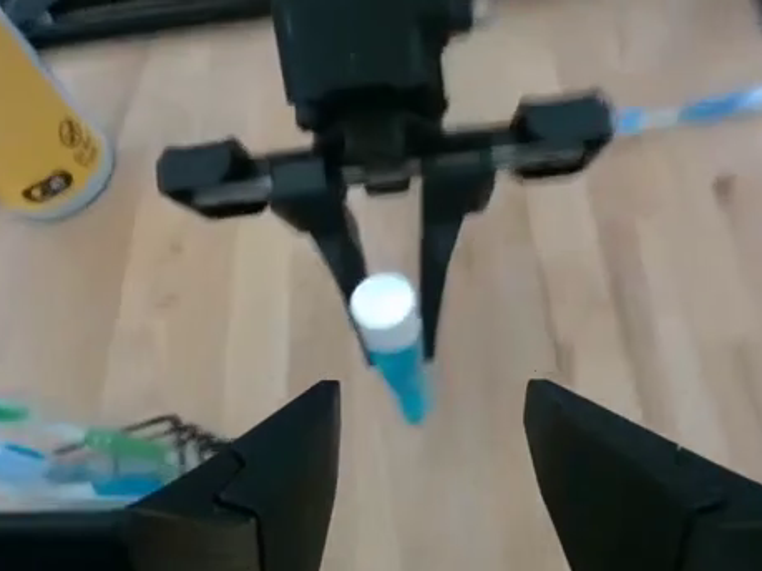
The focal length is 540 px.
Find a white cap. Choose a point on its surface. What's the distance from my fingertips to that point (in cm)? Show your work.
Where the fingertips would meet: at (431, 398), depth: about 11.0 cm
White cap: at (385, 316), depth: about 18.2 cm
Ahead = object depth - fingertip depth = 18.2 - 11.0 = 7.2 cm
Right of the fingertips: about -0.9 cm
Down from the fingertips: about -1.5 cm
Distance = sqrt(ahead^2 + right^2 + down^2) = sqrt(7.2^2 + (-0.9)^2 + (-1.5)^2) = 7.4 cm
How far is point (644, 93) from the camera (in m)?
0.46
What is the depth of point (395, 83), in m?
0.17
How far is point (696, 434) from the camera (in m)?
0.34
